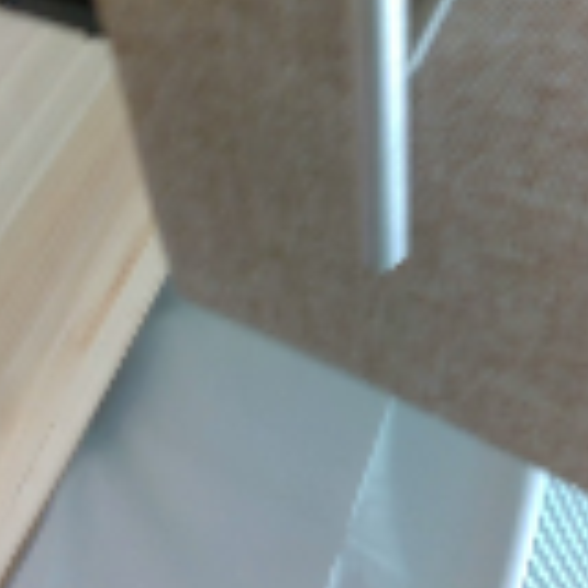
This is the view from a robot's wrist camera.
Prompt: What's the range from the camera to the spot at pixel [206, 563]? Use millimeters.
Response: 612 millimeters

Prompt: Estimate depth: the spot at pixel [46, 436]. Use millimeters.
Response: 579 millimeters

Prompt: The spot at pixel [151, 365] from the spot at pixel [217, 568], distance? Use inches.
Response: 6.9 inches

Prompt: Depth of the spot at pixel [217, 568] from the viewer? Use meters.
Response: 0.611 meters

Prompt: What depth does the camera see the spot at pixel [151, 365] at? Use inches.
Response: 27.5 inches

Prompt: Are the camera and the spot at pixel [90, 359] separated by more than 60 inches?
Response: No

